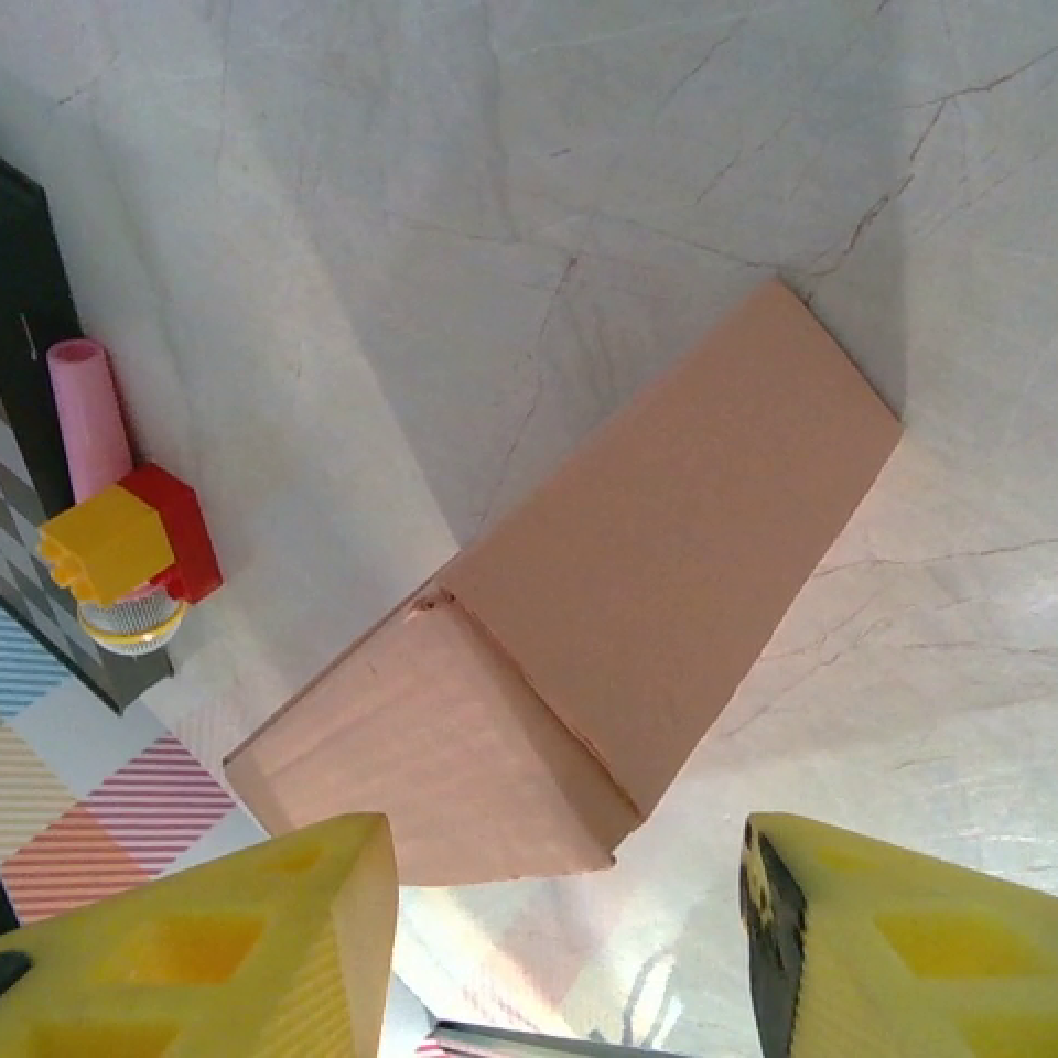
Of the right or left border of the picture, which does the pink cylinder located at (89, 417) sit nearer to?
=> left
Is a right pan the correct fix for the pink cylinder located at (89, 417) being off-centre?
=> no
